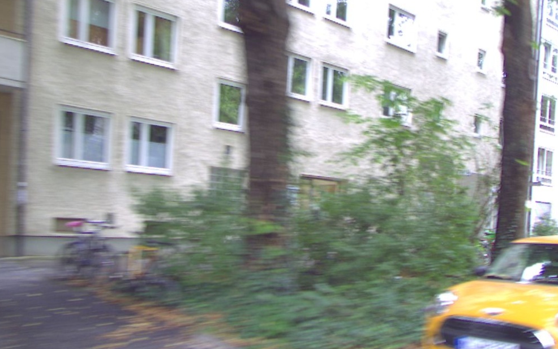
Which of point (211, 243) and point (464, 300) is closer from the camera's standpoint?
point (464, 300)

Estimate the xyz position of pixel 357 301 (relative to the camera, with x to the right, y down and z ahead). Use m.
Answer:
(0.98, 1.51, 6.91)

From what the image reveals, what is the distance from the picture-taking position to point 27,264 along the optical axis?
36.7 ft

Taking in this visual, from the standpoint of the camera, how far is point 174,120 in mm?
15304

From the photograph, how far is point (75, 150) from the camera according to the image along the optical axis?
1361cm

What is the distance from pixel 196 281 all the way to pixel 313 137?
11.2m

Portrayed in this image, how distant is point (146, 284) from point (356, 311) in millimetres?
3171

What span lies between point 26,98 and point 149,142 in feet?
10.7

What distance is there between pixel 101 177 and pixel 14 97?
2.62 meters

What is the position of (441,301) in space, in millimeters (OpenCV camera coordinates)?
(1610, 1213, 5544)

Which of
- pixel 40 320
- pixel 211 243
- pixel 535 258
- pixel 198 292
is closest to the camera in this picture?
pixel 40 320

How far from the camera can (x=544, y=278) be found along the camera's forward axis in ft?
18.2

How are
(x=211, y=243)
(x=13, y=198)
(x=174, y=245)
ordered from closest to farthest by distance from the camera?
(x=174, y=245) < (x=211, y=243) < (x=13, y=198)

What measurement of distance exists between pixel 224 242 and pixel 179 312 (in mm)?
1021

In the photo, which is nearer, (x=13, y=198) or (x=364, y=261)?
(x=364, y=261)

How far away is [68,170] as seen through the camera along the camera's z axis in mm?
13389

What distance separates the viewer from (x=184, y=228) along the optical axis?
8342 mm

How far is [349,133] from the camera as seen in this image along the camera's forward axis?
19.8m

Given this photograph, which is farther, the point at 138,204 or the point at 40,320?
the point at 138,204

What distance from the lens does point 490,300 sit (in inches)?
202

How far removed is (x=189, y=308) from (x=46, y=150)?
7822 millimetres

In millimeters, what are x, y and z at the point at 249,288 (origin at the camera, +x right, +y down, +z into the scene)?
(-325, 1206, 6095)

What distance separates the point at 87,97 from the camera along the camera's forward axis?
542 inches
